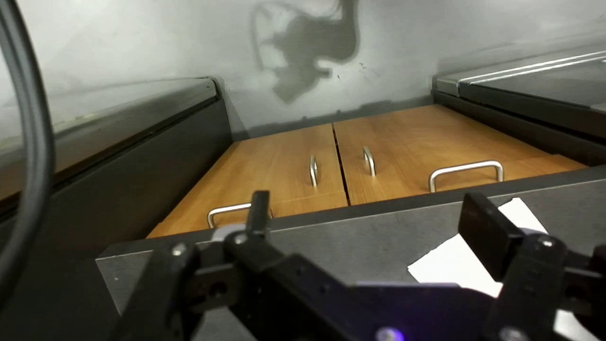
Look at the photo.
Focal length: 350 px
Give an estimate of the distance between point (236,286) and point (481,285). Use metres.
0.446 metres
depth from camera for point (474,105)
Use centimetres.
88.8 centimetres
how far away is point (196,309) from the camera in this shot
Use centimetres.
11.3 centimetres
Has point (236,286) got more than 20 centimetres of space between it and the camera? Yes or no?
no
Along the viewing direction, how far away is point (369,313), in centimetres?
7.4 centimetres
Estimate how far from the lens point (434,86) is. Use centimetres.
118.1 centimetres
